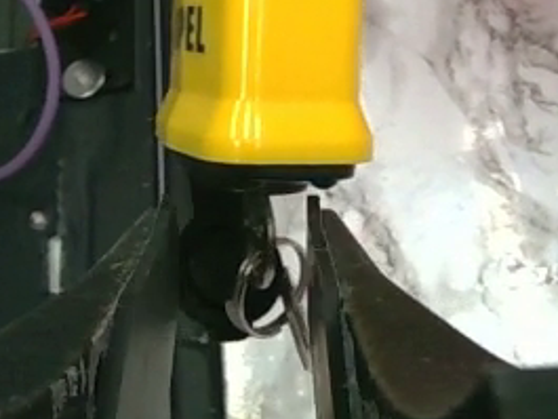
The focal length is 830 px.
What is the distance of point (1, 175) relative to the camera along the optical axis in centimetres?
51.2

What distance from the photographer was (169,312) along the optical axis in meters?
0.129

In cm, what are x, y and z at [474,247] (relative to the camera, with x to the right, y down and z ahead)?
(10.9, 2.0, 46.6)

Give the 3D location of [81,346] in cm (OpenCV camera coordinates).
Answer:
(-2.1, 1.4, 8.8)

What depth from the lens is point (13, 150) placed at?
0.547m

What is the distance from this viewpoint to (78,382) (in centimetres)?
8.0

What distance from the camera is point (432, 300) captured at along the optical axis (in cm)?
46.0

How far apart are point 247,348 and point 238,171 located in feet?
1.170

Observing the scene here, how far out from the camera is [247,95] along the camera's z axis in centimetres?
12.1

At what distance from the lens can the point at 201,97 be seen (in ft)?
0.420

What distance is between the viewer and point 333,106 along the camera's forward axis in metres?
0.124

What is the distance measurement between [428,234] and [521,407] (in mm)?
446

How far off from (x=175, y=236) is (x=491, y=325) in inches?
13.45

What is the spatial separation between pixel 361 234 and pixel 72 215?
0.594 feet

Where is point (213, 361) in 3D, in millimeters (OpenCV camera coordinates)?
(-37, 83, 472)

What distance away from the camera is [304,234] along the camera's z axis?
1.595 ft
